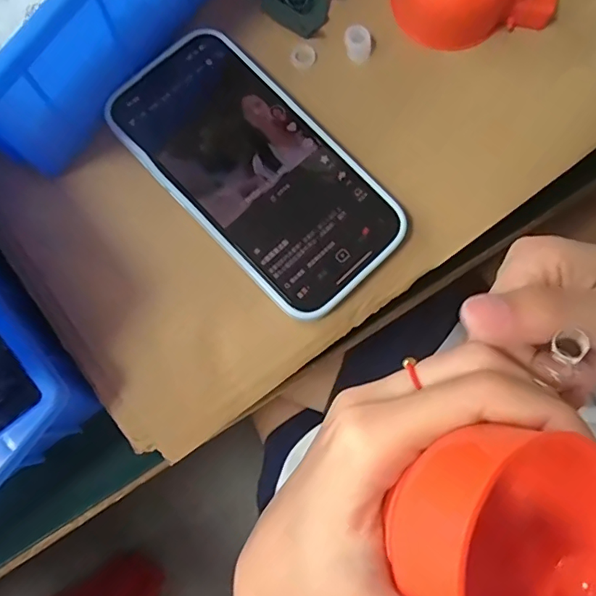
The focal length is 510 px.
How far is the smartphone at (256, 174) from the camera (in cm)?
24.5
